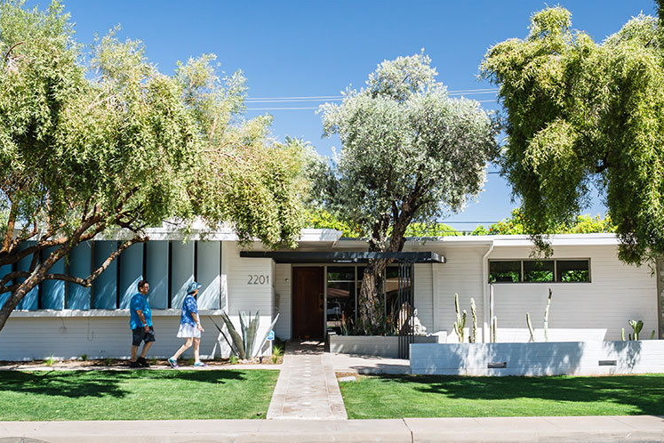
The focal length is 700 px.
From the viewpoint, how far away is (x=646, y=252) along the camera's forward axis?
43.1 feet

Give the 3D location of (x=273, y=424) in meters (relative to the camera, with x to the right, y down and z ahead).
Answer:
(-0.72, 2.51, 8.62)

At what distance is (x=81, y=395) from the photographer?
10791mm

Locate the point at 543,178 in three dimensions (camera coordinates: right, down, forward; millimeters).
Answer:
(3336, -678, 11072)

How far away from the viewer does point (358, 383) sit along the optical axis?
12297mm

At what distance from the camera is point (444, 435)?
26.4ft

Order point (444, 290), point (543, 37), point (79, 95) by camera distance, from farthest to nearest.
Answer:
1. point (444, 290)
2. point (543, 37)
3. point (79, 95)

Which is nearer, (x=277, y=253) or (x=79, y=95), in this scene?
(x=79, y=95)

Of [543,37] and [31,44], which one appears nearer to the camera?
[31,44]

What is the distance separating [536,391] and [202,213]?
20.8ft

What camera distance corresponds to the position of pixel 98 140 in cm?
910

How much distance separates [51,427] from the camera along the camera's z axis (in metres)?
8.52

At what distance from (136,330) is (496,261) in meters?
9.88

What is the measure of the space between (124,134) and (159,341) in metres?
8.01

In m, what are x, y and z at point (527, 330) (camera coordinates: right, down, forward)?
(5.27, 2.94, 18.81)

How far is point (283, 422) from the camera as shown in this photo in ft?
28.8

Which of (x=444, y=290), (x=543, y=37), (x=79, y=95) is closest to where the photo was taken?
(x=79, y=95)

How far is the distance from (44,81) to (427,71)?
11.4m

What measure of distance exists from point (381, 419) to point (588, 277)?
467 inches

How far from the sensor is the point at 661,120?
9.61 meters

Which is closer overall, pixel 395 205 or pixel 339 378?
pixel 339 378

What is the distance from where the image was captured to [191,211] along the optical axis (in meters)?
11.2

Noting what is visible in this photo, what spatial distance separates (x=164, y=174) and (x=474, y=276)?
11.6 meters
